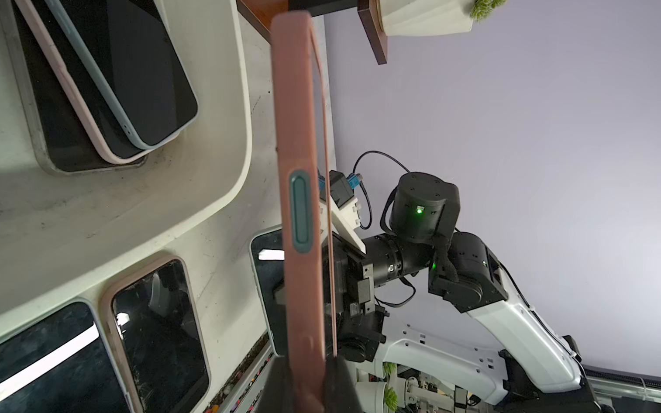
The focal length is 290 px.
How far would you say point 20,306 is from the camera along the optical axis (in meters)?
0.116

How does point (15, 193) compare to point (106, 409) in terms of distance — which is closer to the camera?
point (15, 193)

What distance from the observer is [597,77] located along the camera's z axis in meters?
0.564

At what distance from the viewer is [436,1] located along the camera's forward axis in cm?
38.8

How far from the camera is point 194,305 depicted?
0.973 feet

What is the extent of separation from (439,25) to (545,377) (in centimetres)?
47.4

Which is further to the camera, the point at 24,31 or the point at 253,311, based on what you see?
the point at 253,311

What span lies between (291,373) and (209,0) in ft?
0.940

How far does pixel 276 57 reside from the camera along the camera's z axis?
69mm

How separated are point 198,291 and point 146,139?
164 mm

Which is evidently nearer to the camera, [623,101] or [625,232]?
[623,101]

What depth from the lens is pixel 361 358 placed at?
1.555ft

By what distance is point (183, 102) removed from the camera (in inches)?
9.82

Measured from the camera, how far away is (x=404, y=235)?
0.355m

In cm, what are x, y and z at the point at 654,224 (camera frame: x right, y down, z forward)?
(61.2, 3.1, 59.2)

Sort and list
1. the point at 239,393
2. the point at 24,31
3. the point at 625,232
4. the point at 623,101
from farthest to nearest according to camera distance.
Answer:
the point at 625,232 > the point at 623,101 > the point at 239,393 > the point at 24,31

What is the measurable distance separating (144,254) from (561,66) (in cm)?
73.1

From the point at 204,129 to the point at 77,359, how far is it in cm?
19.6

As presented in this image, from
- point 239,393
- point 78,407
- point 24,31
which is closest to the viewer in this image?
point 24,31

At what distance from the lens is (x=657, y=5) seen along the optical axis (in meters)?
0.515

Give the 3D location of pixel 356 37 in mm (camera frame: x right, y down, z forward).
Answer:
(58, -366, 686)

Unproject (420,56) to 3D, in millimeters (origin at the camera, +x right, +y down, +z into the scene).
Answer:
(193, -307, 652)

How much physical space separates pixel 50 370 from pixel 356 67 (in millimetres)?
705
